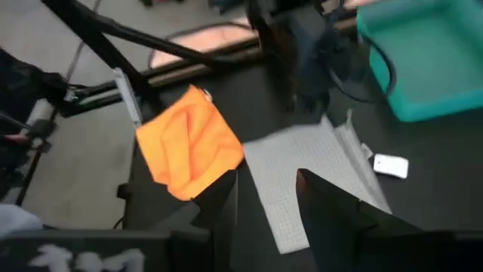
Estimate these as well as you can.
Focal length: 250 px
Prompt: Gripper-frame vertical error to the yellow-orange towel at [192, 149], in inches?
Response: Down by 5.9 inches

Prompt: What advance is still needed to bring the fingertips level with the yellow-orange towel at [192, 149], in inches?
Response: Around 14.8 inches

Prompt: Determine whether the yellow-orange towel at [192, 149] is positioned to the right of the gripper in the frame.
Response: No

